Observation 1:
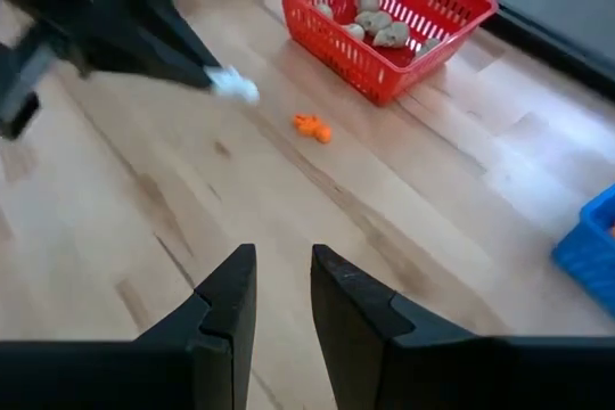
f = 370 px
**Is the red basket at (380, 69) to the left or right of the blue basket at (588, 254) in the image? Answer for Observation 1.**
left

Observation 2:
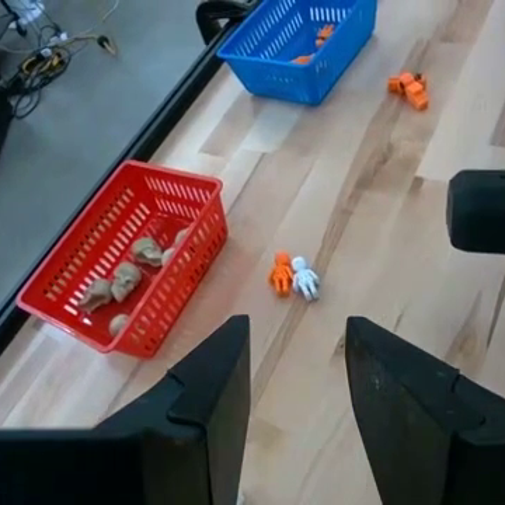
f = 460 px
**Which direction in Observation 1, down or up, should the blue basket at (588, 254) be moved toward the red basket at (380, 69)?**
up

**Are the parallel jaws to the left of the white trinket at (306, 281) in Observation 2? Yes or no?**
yes

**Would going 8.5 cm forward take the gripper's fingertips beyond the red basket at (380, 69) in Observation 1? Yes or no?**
no

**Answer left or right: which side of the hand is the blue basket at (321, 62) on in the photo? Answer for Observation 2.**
right

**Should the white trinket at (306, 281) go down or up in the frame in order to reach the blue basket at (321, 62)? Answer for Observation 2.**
up

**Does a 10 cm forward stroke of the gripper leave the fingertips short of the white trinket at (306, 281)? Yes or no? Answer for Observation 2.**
yes

